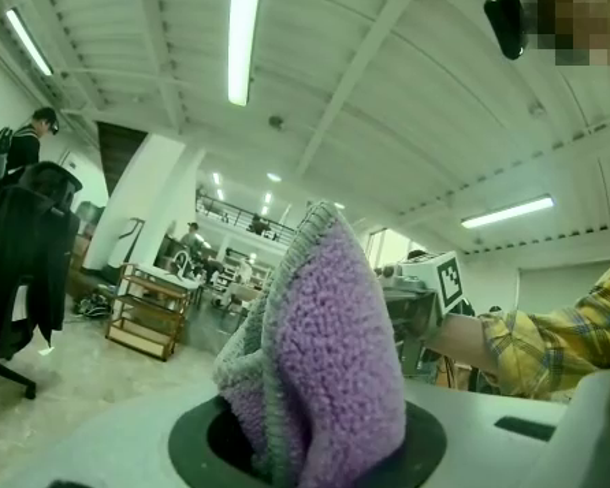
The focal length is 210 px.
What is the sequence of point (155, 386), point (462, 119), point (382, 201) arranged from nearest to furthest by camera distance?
point (155, 386) → point (462, 119) → point (382, 201)

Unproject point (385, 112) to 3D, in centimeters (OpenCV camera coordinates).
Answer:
(80.9, -133.8, 187.4)

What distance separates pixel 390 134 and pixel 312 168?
135.5 centimetres

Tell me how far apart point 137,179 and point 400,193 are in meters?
4.117

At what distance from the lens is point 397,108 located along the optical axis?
1.777 m

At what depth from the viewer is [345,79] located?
60.61 inches

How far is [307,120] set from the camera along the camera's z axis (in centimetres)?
231.2

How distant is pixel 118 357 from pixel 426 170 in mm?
3850

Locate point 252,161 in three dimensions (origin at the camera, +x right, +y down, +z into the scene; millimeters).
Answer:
(-760, -1214, 2908)

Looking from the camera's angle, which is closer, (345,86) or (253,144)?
(345,86)

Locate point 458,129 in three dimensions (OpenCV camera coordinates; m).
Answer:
(1.518, -1.163, 1.677)

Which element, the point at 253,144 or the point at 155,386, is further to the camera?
the point at 253,144

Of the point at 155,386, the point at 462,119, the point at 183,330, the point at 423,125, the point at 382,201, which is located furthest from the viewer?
the point at 382,201

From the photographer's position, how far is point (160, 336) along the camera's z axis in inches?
72.36

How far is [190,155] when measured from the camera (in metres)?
2.646

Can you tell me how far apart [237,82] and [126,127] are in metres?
2.937

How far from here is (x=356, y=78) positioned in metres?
1.498

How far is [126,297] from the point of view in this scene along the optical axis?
5.521 feet

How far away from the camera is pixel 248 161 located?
2.903 m

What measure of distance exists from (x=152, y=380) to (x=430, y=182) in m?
3.741

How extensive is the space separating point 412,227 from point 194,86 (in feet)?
13.011

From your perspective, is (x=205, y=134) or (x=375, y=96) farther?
(x=205, y=134)

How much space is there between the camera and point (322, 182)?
3238mm
